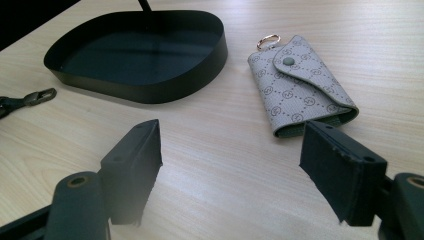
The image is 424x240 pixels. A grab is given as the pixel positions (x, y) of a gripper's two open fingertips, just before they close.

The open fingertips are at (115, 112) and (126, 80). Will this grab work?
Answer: Yes

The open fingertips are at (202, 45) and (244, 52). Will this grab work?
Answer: No

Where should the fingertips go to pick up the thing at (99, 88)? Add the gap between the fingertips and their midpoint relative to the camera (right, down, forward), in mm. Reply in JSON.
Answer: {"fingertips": [[125, 116], [143, 82]], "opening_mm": 53, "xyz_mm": [-88, -25, 248]}

